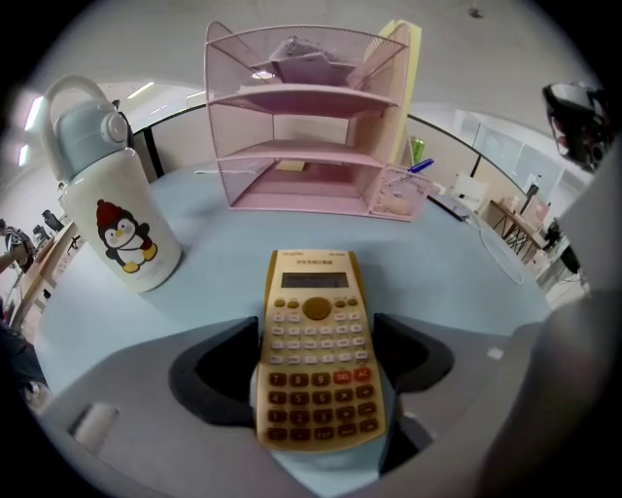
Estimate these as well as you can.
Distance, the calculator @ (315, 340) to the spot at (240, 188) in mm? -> 276
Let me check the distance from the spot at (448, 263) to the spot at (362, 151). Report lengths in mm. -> 252
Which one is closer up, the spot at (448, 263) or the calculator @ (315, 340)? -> calculator @ (315, 340)
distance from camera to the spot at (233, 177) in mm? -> 217
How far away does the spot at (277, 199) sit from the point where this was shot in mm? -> 245
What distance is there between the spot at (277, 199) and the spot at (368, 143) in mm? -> 192
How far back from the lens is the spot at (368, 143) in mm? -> 220
